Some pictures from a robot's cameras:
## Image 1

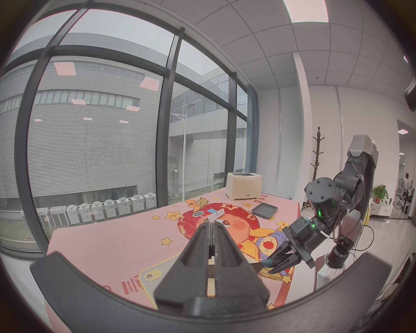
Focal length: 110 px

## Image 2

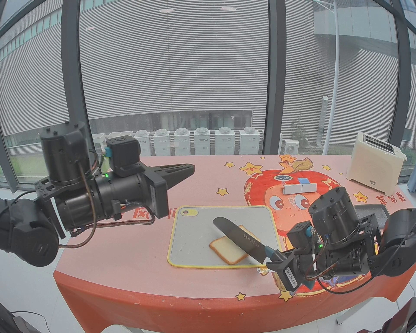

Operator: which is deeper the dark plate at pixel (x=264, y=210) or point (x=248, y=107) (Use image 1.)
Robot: point (x=248, y=107)
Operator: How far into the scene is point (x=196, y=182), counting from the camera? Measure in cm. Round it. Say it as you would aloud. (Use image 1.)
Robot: one hundred seventy-one centimetres
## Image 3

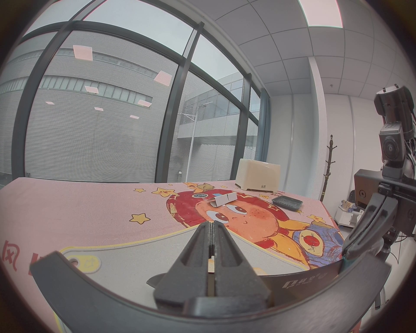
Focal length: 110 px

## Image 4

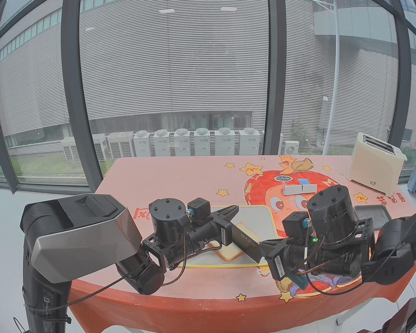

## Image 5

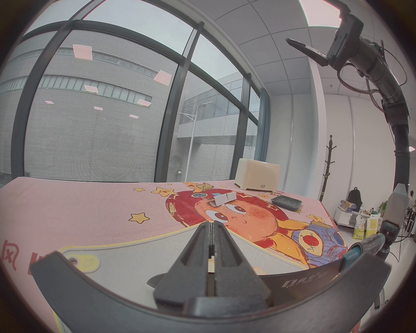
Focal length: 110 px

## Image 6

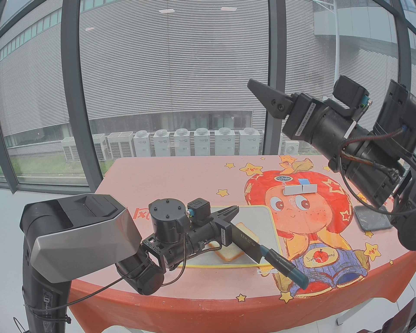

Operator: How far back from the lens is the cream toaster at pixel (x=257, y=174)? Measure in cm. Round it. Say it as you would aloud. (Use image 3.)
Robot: fifty-five centimetres
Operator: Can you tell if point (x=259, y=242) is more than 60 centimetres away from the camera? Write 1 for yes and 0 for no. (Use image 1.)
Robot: 0
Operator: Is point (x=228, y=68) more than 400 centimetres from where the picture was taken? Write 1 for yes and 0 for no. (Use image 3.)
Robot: 0
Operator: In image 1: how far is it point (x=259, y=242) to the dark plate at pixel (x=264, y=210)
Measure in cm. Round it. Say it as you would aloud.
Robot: twenty-five centimetres
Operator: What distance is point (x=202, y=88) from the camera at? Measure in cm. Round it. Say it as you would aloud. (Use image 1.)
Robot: one hundred fifty-one centimetres
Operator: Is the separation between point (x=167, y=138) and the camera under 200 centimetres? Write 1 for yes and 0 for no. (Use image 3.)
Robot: 1
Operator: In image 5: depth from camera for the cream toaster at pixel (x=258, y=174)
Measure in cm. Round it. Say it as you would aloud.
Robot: fifty-five centimetres
